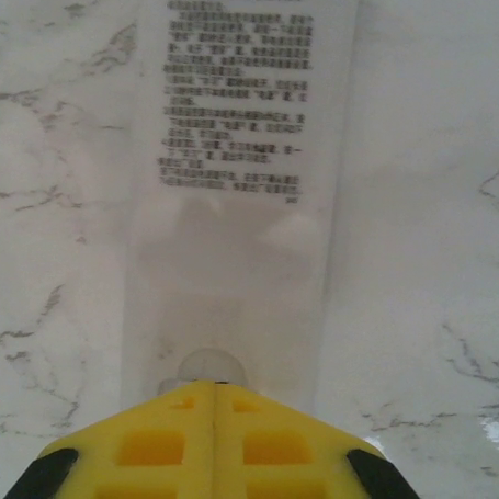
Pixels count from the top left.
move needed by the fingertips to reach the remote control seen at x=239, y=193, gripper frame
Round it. Right 1 centimetre, up 4 centimetres, forward 2 centimetres
